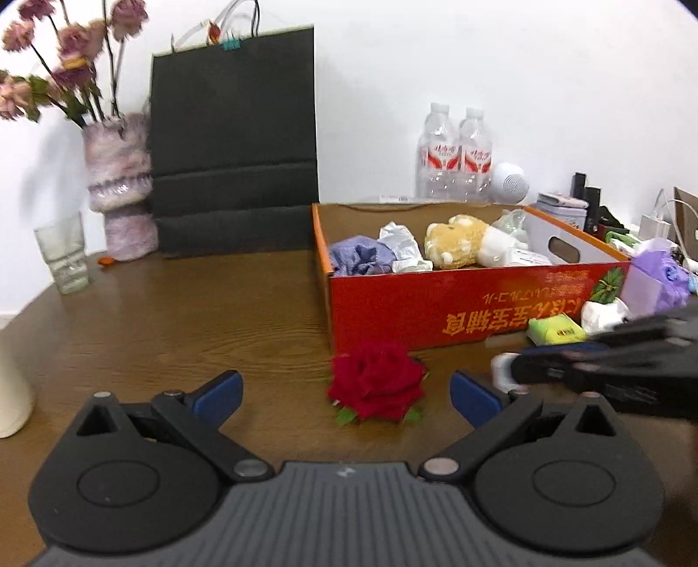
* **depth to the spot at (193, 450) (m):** 0.066
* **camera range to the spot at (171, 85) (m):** 0.345
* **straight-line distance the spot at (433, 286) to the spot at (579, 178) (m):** 0.616
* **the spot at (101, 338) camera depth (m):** 0.262
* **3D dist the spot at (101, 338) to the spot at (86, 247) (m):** 0.424
